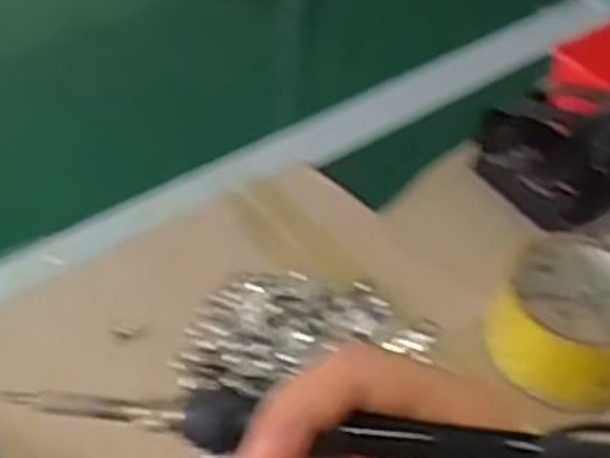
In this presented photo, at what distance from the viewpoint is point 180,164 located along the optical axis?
1422 millimetres

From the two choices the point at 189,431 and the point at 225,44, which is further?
the point at 225,44

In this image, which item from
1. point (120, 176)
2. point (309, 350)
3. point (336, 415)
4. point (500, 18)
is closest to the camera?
point (336, 415)

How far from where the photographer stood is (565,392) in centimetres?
45.1

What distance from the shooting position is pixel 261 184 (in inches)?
22.25

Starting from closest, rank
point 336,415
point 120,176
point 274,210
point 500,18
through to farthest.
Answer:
1. point 336,415
2. point 274,210
3. point 500,18
4. point 120,176

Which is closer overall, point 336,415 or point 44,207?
point 336,415

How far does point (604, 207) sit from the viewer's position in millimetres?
553

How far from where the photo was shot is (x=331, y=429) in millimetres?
265

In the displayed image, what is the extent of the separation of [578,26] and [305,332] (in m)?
0.548

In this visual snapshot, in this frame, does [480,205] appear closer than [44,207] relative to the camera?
Yes

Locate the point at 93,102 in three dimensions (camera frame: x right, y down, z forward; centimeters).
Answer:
(-33.6, -20.1, 137.2)

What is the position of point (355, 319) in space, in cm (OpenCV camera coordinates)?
(2.8, 5.1, 48.3)

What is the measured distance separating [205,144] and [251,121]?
0.285 ft

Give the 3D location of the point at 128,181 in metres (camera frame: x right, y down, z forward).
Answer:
(-0.294, -0.078, 1.435)

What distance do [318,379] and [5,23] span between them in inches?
45.77

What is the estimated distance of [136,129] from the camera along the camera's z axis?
1.401m

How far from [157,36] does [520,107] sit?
85.2 centimetres

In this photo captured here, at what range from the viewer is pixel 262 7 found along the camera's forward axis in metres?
1.262

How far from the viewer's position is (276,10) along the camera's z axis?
1.262 metres

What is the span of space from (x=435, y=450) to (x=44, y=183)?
49.14 inches

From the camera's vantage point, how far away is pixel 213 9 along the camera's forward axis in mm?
1276

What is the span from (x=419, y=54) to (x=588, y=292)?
2.532 ft
